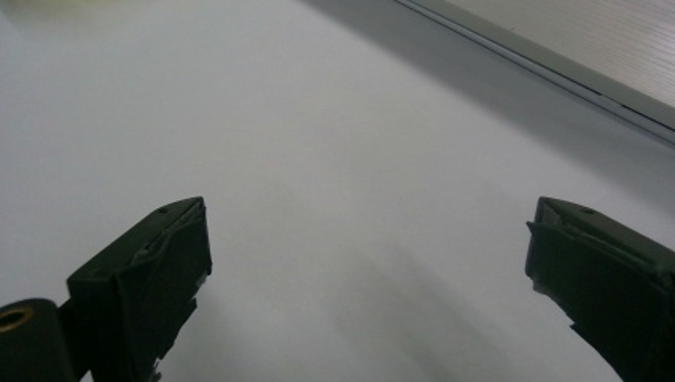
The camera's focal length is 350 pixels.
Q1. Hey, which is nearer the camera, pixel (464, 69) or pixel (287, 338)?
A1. pixel (287, 338)

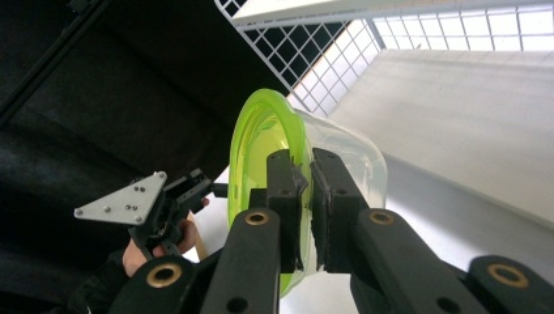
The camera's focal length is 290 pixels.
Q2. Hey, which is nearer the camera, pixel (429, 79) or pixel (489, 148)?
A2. pixel (489, 148)

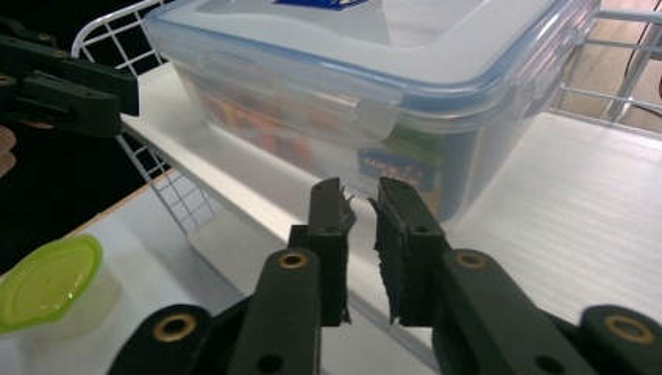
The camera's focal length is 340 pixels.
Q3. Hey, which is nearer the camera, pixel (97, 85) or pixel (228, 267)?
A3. pixel (97, 85)

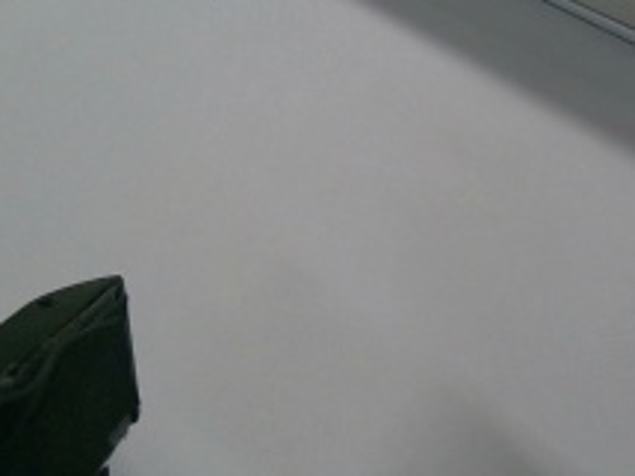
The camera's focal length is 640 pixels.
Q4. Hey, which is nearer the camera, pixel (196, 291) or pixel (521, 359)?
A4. pixel (521, 359)

